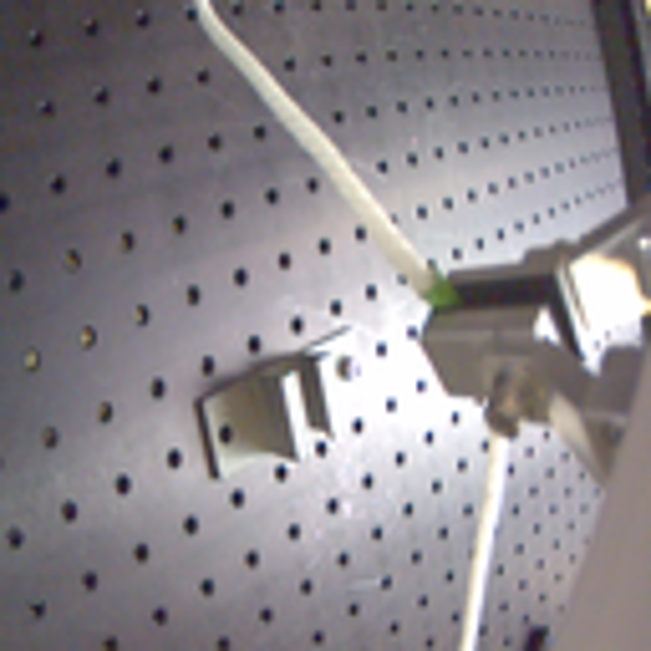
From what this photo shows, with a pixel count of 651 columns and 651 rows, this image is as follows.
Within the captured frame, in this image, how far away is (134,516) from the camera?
21.4 centimetres

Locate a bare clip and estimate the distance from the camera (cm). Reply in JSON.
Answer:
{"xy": [282, 404], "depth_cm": 22.8}

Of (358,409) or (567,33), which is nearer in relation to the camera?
(358,409)

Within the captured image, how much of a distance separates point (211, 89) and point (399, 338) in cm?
14.3

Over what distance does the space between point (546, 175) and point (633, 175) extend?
1.456ft

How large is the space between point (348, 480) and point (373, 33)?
18.9 cm

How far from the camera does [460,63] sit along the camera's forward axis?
33.1 cm

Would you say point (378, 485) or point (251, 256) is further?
point (378, 485)

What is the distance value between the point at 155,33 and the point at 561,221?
0.322 m

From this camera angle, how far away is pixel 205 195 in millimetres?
233

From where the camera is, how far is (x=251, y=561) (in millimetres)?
251

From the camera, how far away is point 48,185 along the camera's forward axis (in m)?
0.193

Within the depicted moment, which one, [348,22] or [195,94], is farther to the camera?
[348,22]

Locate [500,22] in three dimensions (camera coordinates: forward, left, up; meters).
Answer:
(0.359, -0.127, 0.171)

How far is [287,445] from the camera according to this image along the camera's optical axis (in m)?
0.232

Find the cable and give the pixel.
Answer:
[312,129]

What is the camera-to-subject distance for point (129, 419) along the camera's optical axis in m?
0.213

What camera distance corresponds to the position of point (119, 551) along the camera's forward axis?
20.9 cm

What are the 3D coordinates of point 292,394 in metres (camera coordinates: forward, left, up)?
(0.226, 0.016, -0.021)
